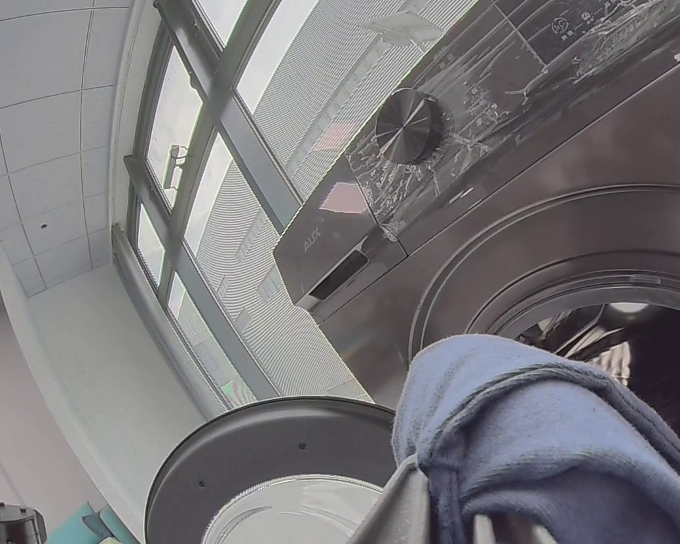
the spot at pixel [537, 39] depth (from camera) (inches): 6.4
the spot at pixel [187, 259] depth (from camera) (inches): 109.3
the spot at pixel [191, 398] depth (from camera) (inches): 139.9
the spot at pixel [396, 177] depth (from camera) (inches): 10.9
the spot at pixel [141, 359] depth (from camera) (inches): 137.8
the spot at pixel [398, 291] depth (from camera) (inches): 13.3
